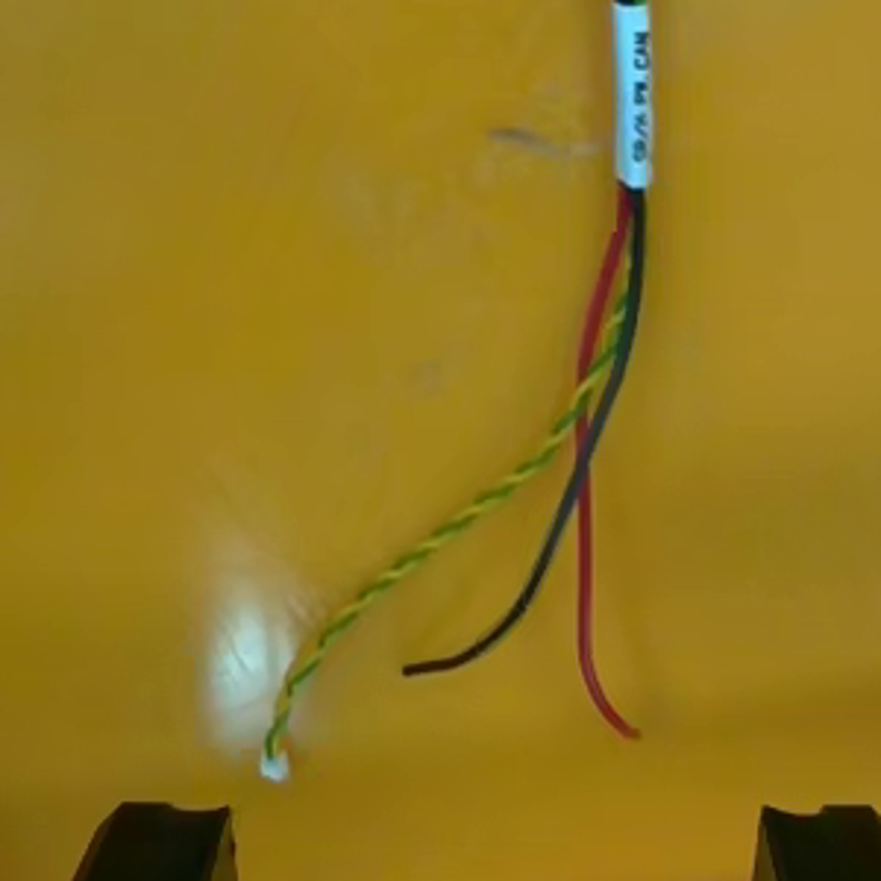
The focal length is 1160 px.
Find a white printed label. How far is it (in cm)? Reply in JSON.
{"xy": [632, 27], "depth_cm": 15.0}
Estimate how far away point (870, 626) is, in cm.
18.9
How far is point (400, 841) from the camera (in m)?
0.20
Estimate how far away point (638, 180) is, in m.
0.16
